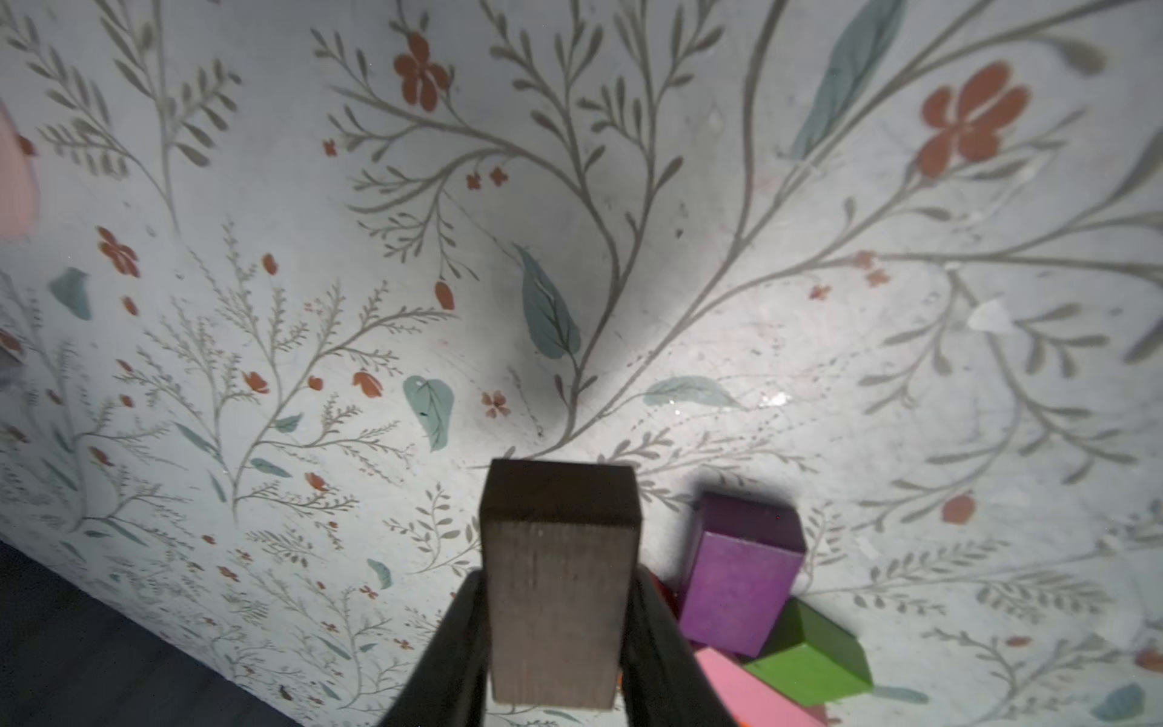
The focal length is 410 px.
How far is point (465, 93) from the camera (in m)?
0.09
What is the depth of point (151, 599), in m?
0.37
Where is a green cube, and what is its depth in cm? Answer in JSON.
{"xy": [813, 664], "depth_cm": 13.8}
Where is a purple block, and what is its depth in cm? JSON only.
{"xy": [748, 549], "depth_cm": 11.9}
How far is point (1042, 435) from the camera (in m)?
0.10
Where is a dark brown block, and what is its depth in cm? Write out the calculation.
Location: (559, 511)
Edges: (485, 580), (629, 588)
Size in the image = √((629 − 485)² + (588 − 580)²) = 144 px
Physical size ≈ 2.8 cm
Depth = focal length × physical size ÷ size in the image = 410 × 2.8 ÷ 144 = 8.0 cm
